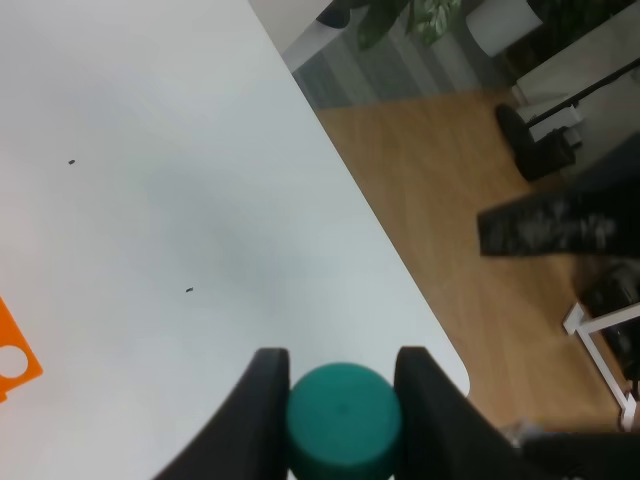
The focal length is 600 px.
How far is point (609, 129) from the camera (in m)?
3.940
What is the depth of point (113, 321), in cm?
43.4
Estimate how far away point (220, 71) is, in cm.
66.4
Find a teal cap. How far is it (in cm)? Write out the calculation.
Position in the image: (343, 409)
Edge pixels: (287, 421), (401, 421)
Size in the image = 401 − 287 = 114 px
True size ≈ 2.0 cm
Distance from the camera = focal length × true size / size in the image = 600 × 2.0 / 114 = 10.5 cm
